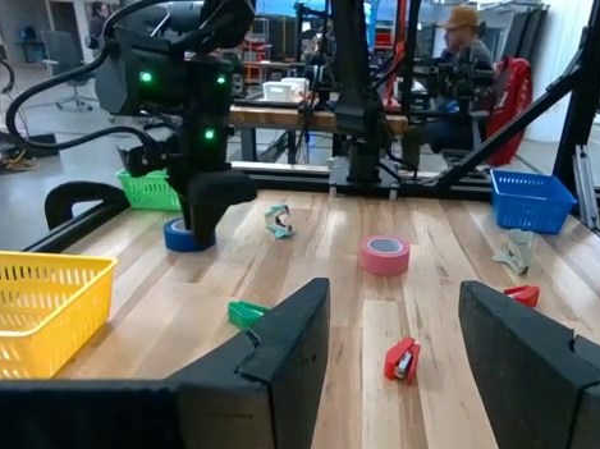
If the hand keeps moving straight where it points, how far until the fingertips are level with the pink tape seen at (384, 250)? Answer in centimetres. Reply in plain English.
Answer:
The pink tape seen at (384, 250) lies ahead of the gripper tips, along the gripper axis, by 37.7 cm.
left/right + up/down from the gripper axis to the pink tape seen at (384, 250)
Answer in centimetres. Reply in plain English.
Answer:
The alignment correction needed for the pink tape seen at (384, 250) in the gripper frame is 1.8 cm right and 13.7 cm down.
